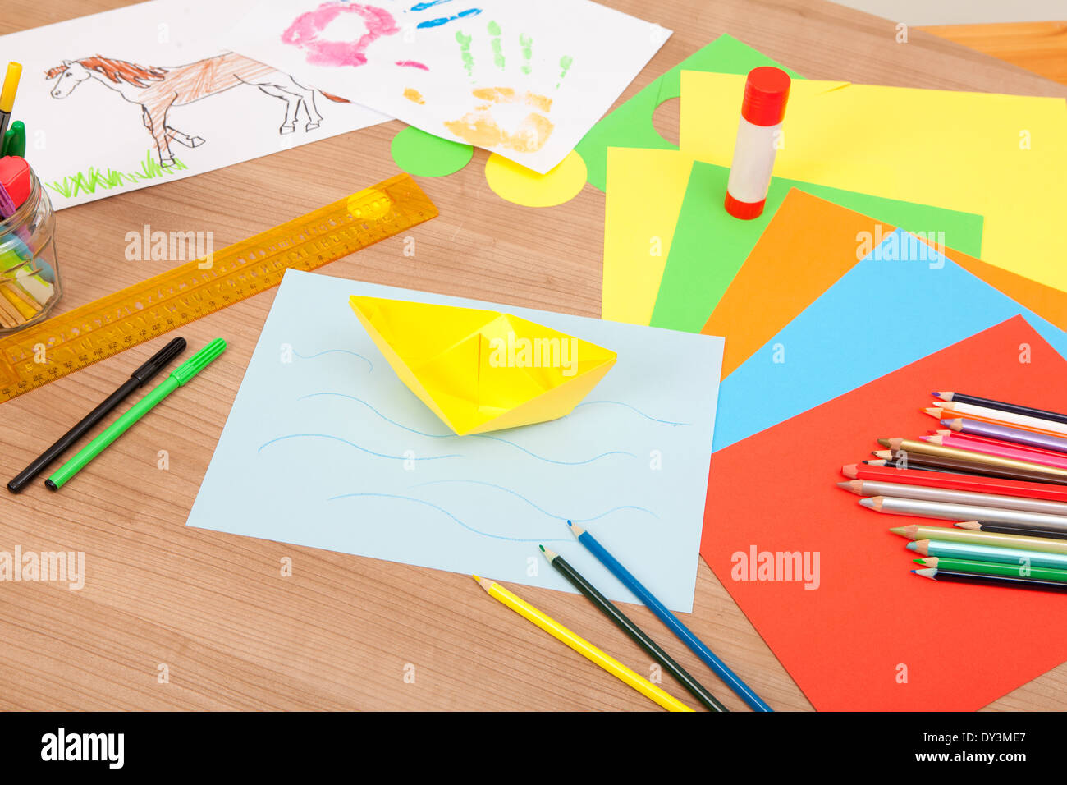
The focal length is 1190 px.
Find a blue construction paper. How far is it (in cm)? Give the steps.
Location: (465, 488)
Edge pixels: (222, 433), (704, 475)
Size in the image = √((704 - 222)² + (475 - 433)²) = 484 px
Physical size ≈ 29.5 cm
Distance = focal length × physical size / size in the image = 1190 × 29.5 / 484 = 72.5 cm
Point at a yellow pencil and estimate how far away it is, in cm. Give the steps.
Location: (580, 646)
Edge pixels: (472, 576), (692, 710)
Size in the image = √((692 - 472)² + (710 - 576)²) = 258 px
Physical size ≈ 14.2 cm
Distance = focal length × physical size / size in the image = 1190 × 14.2 / 258 = 65.5 cm
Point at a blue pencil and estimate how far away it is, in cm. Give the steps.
Location: (669, 620)
Edge pixels: (566, 521), (771, 709)
Size in the image = √((771 - 566)² + (709 - 521)²) = 278 px
Physical size ≈ 15.5 cm
Distance = focal length × physical size / size in the image = 1190 × 15.5 / 278 = 66.3 cm
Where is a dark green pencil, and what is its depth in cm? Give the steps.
Location: (632, 631)
Edge pixels: (540, 547), (728, 709)
Size in the image = √((728 - 540)² + (709 - 547)²) = 248 px
Physical size ≈ 13.7 cm
Distance = focal length × physical size / size in the image = 1190 × 13.7 / 248 = 65.7 cm
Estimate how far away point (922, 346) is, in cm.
78.3
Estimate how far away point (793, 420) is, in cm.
74.8
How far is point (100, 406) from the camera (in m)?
0.737
